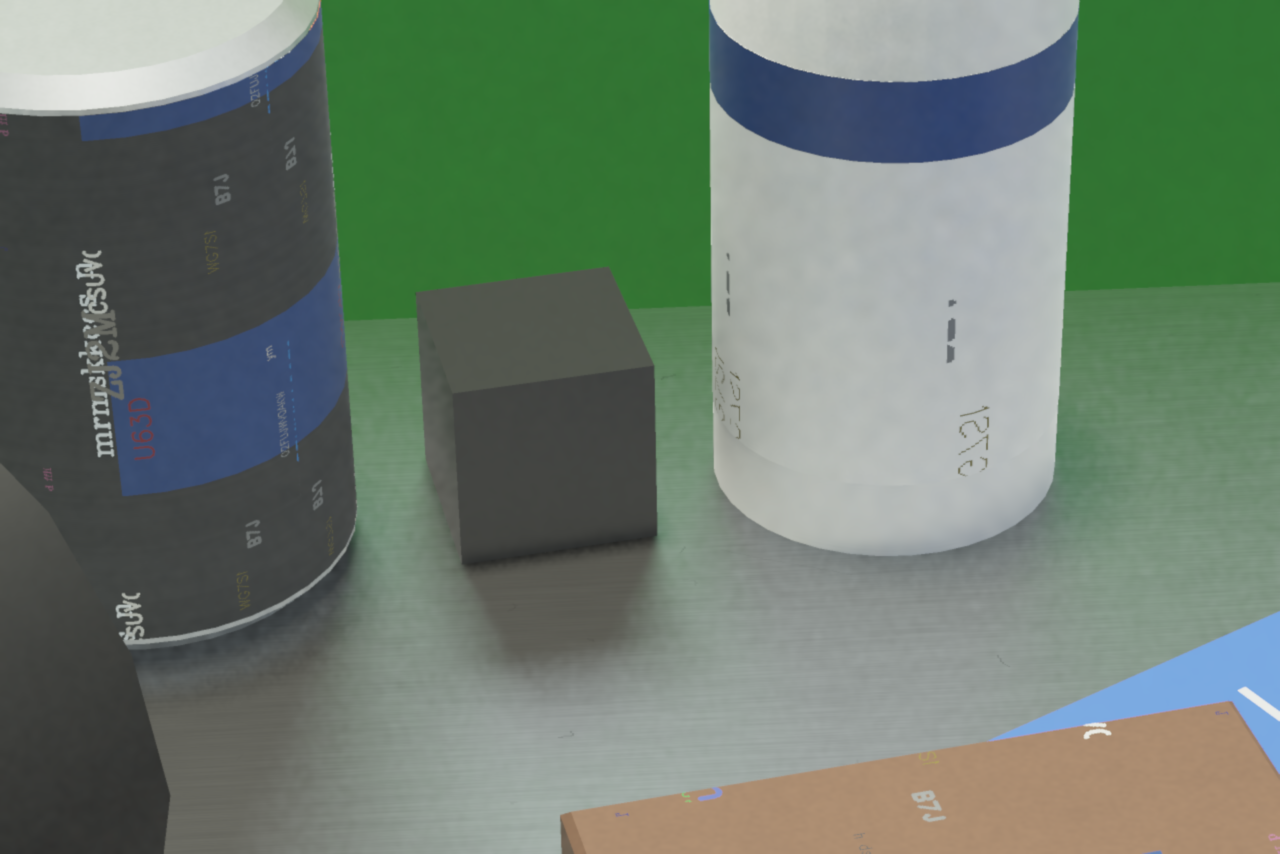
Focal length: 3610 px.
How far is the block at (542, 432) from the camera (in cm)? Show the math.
Real size ≈ 5.0 cm
Edge pixels: (522, 278), (558, 549)
Size in the image = sqrt((558 - 522)^2 + (549 - 278)^2) = 273 px
Distance = focal length * real size / size in the image = 3610 * 5.0 / 273 = 66.1 cm
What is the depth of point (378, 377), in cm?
69.3
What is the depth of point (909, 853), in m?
0.303
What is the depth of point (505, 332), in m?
0.636
